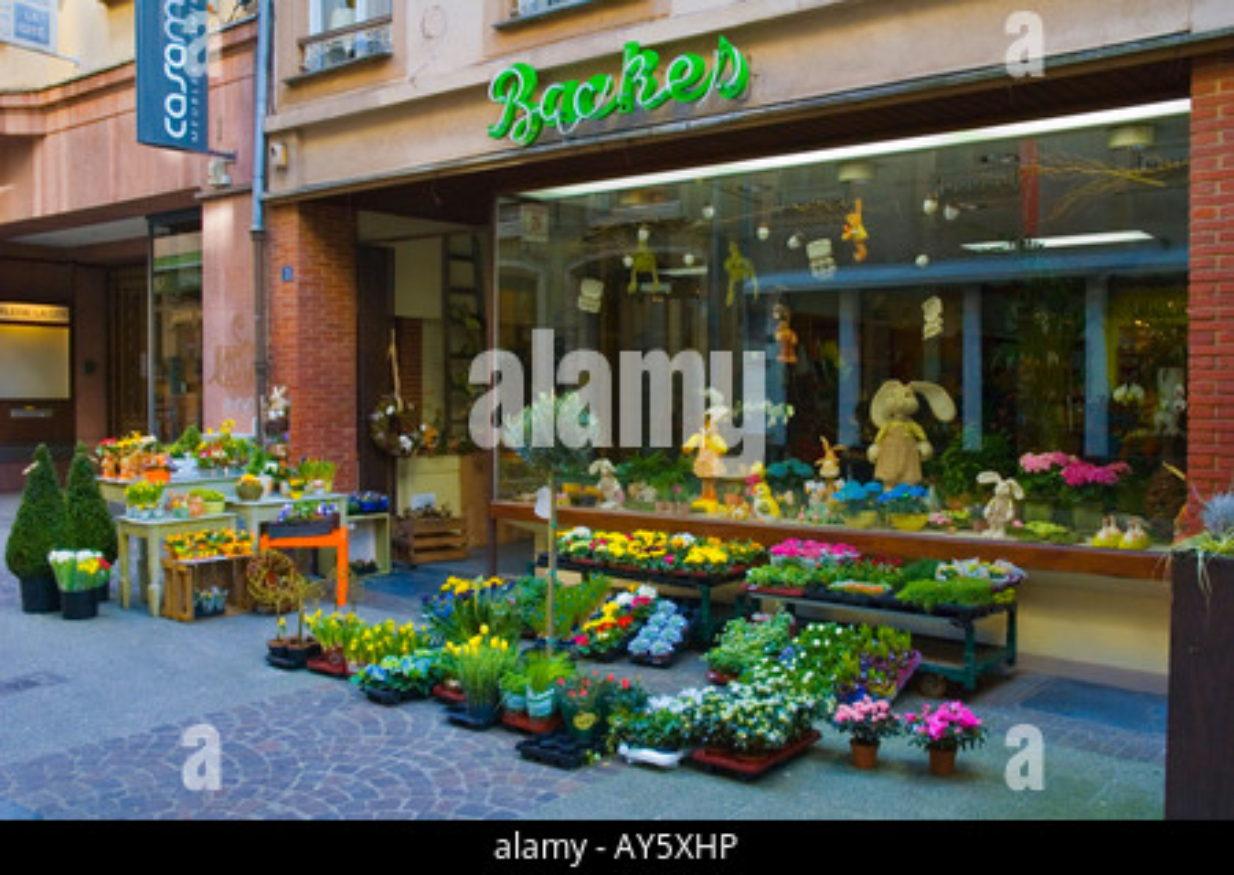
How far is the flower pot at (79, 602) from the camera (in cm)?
996.9
